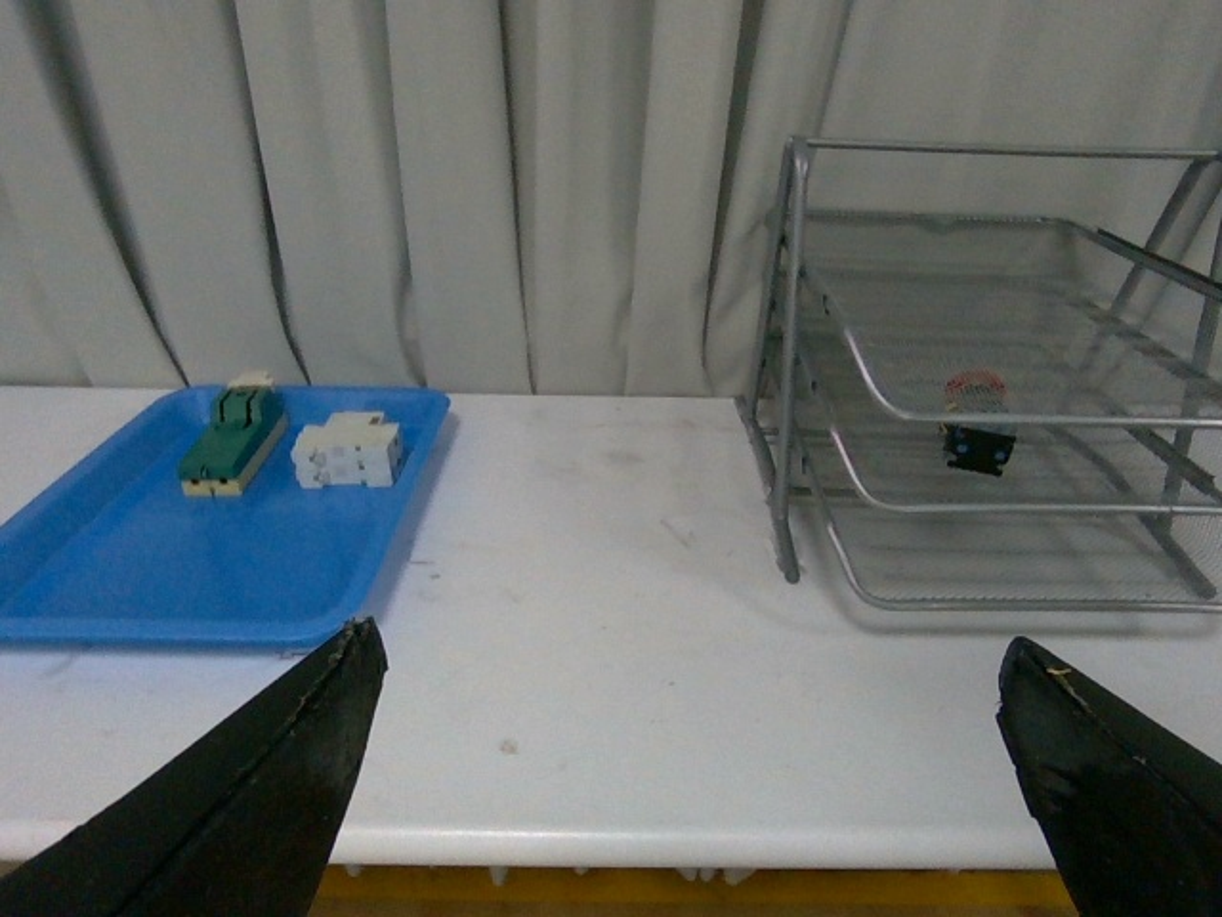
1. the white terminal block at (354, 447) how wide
roughly 9 cm
